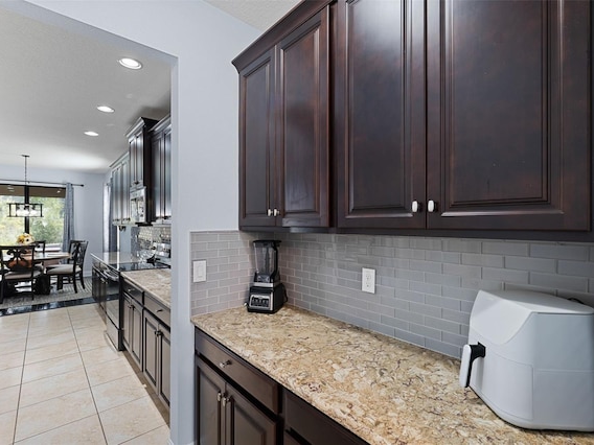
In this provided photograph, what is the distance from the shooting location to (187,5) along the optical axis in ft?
5.88

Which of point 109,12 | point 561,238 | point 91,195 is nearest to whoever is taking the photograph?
point 561,238

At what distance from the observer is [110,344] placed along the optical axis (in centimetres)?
364

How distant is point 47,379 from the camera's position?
2868 millimetres

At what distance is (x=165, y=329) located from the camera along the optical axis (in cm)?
209

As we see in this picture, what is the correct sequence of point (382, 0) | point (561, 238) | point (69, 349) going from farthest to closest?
point (69, 349), point (382, 0), point (561, 238)

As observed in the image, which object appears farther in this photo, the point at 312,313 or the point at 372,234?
the point at 312,313

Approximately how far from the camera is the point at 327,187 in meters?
1.37

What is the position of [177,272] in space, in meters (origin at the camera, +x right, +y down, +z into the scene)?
(-0.69, 0.29, 1.79)

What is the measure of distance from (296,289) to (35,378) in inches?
109

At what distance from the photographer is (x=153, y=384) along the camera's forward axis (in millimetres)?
2481

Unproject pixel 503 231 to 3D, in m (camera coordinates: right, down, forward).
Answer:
(0.57, 0.02, 0.85)

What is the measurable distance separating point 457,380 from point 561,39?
1055 mm

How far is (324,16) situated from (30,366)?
4.05 m

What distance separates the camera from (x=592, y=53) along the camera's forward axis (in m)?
0.69

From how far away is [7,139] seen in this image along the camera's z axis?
15.5 feet

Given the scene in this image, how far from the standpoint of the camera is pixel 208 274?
187 centimetres

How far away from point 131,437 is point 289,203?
1985 mm

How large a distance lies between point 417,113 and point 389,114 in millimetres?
118

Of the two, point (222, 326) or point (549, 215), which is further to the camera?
point (222, 326)

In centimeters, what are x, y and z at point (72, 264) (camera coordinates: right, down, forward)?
(-483, 91, 670)

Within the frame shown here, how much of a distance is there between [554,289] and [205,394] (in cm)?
167

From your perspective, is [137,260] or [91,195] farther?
[91,195]
